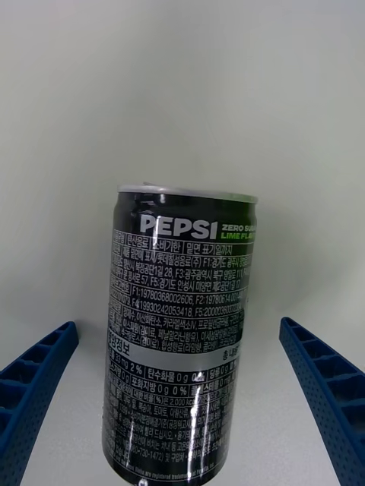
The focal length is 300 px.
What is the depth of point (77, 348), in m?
0.14
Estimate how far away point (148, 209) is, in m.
0.09
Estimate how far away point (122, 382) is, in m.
0.10
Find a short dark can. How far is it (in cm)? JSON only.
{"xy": [182, 326], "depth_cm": 9.3}
